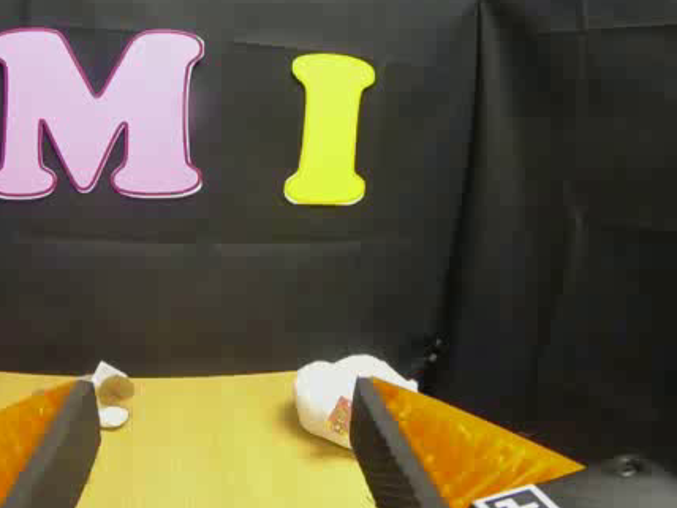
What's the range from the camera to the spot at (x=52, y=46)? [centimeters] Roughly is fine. 67 cm
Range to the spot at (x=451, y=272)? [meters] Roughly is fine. 1.13 m
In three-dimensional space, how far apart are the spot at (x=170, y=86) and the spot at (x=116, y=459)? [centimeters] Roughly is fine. 65 cm
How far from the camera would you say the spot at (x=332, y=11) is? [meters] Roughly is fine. 0.85 m
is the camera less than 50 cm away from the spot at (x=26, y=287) no
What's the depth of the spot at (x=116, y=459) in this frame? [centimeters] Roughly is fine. 55 cm
